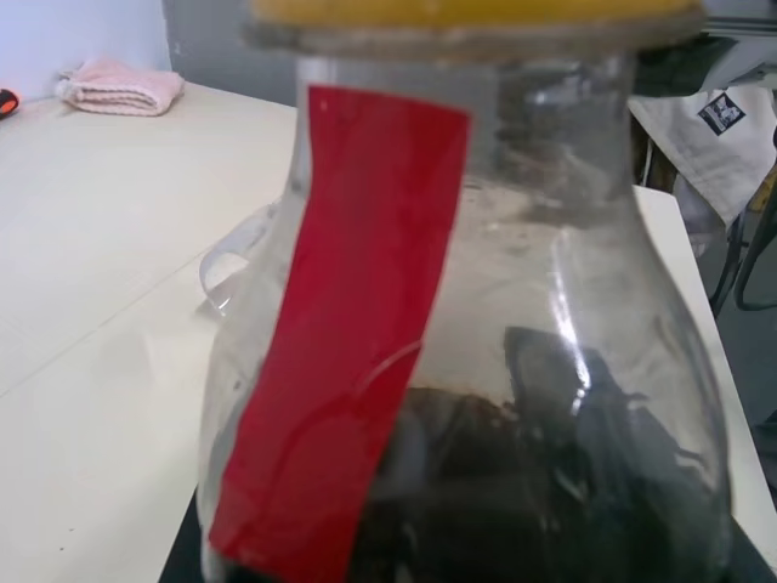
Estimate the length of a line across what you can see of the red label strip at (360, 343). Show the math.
True span ≈ 3.2 cm
Endpoints: (275, 324), (418, 356)
Span in pixels = sqrt((418 - 275)^2 + (356 - 324)^2) = 147 px
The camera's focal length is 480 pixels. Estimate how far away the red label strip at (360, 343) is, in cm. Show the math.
Distance = focal length * true span / span in pixels = 480 * 3.2 / 147 = 10.4 cm
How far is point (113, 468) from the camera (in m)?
0.22
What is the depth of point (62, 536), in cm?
19.4
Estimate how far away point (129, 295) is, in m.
0.32
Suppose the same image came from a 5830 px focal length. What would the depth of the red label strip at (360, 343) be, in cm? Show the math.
Distance = focal length * true span / span in pixels = 5830 * 3.2 / 147 = 126.9 cm
